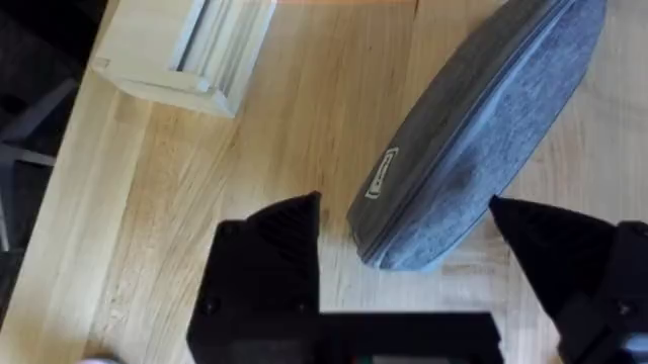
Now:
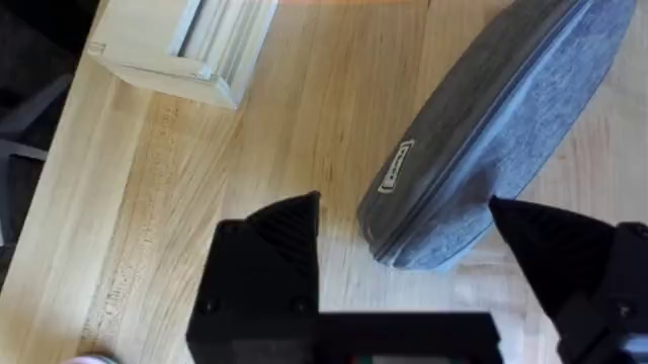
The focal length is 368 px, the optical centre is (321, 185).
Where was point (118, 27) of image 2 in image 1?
[119, 44]
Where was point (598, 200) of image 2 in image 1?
[576, 202]
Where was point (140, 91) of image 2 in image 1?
[142, 102]
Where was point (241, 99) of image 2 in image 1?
[238, 108]
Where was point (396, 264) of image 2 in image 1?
[382, 266]
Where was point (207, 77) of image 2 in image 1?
[204, 90]
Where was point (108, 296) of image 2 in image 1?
[113, 301]
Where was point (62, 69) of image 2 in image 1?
[66, 72]
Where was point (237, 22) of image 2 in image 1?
[231, 37]
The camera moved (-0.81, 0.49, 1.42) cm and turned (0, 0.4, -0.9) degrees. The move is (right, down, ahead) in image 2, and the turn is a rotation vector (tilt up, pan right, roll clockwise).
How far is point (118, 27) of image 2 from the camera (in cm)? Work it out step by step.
In image 1: (119, 44)
Lens distortion: small
With the camera's turn undone = (119, 44) rotated by (0, -0.4, 0.9) degrees = (118, 40)
Parallax in y = 40 - 27 = 13 px
Pixels from centre = 40 - 185 = -145 px
Depth = (focal length · move down - pixels from centre · move ahead) / parallax = (368 · 0.49 - (-145) · 1.42) / 13 = (180.32 - (-205.9)) / 13 = 386.22 / 13 = 29.7 cm
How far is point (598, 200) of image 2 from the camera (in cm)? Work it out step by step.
In image 1: (576, 202)
Lens distortion: small
With the camera's turn undone = (576, 202) rotated by (0, -0.4, 0.9) degrees = (572, 206)
Parallax in x = 572 - 598 = -26 px
Pixels from centre = 572 - 321 = 251 px
Depth = (focal length · move right - pixels from centre · move ahead) / parallax = (368 · (-0.81) - 251 · 1.42) / (-26) = (-298.08 - 356.42) / (-26) = -654.5 / (-26) = 25.2 cm
